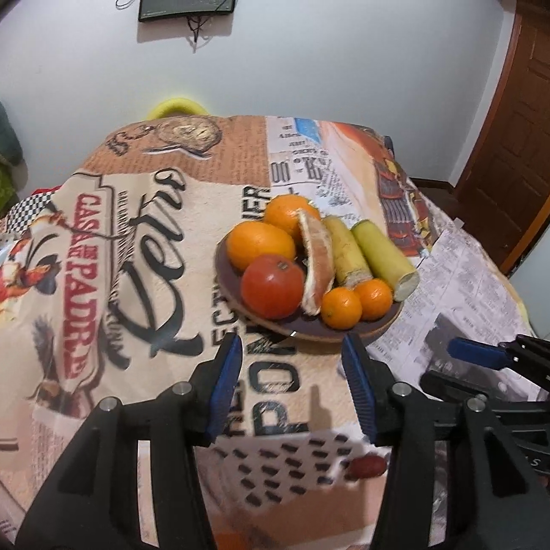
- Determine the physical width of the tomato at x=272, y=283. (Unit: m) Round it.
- 0.05 m or so.
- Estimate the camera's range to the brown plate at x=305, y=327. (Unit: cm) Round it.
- About 20 cm from the camera.
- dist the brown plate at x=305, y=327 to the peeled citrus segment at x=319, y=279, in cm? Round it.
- Close to 4 cm.
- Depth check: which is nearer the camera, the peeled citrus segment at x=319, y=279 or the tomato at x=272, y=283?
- The tomato, I think.
